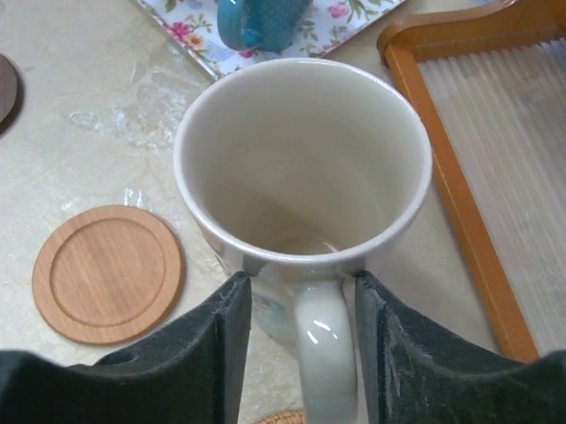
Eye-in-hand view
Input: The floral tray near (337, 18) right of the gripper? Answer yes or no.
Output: Yes
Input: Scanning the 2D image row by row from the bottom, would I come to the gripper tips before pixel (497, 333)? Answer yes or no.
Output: No.
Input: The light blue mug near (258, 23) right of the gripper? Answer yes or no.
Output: No
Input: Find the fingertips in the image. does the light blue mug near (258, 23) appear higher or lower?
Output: In the image, the light blue mug near (258, 23) appears higher than the fingertips.
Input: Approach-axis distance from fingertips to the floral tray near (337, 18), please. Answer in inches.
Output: 11.0 in or so.
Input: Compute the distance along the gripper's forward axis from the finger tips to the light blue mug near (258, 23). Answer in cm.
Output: Around 21.1 cm to go.
